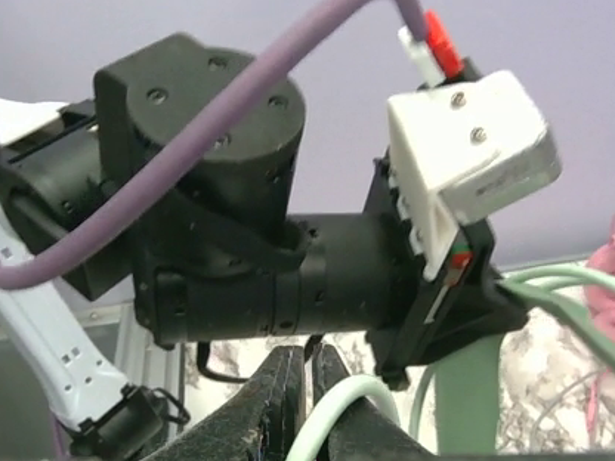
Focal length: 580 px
The real-world distance between the point at column 430, row 251 and the point at column 172, row 291 is approximately 10.2cm.
The 3D distance between the point at column 317, row 142 and the point at column 493, row 18 comes to 24.9cm.
Comparing the point at column 537, row 294 and the point at column 172, row 291, the smaller distance from the camera belongs to the point at column 172, row 291.
The segment joining the point at column 456, row 319 and the point at column 537, row 294 has a length of 4.3cm.
